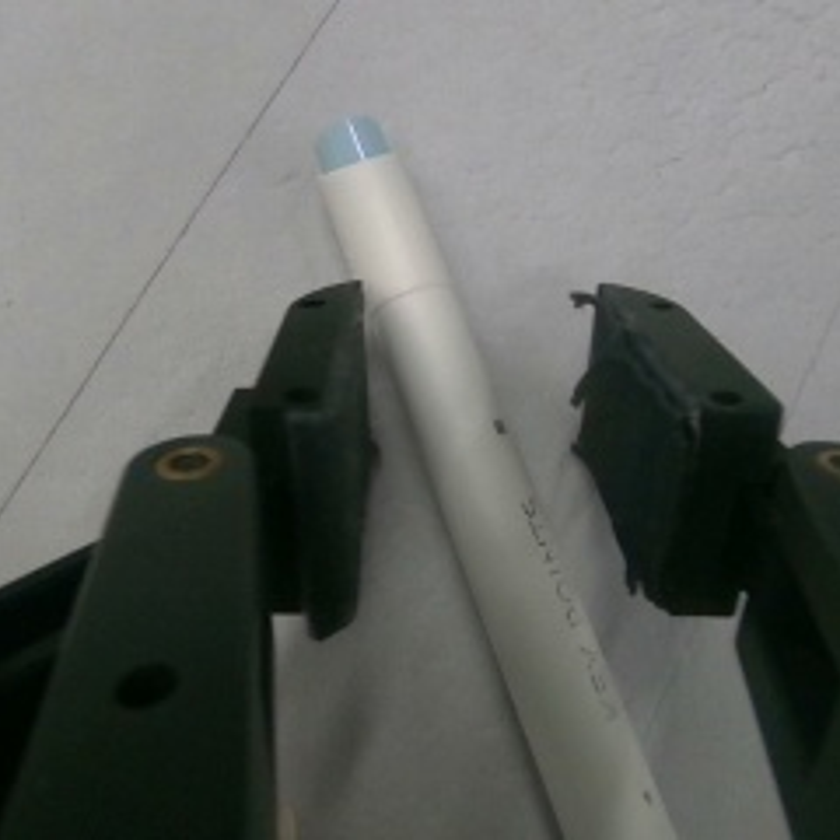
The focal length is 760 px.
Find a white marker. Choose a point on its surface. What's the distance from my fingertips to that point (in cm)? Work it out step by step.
Where the fingertips would meet: at (460, 387), depth ≈ 10.8 cm
White marker: at (456, 435), depth ≈ 10.1 cm
Forward = object depth - fingertip depth = 10.1 - 10.8 = -0.7 cm
Right of the fingertips ≈ -0.1 cm
Down from the fingertips ≈ 0.7 cm
Straight-line distance = √(forward² + right² + down²) = √((-0.7)² + (-0.1)² + 0.7²) = 1.0 cm
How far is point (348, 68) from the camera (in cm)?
12.1
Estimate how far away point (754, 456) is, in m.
0.074
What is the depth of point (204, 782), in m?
0.046
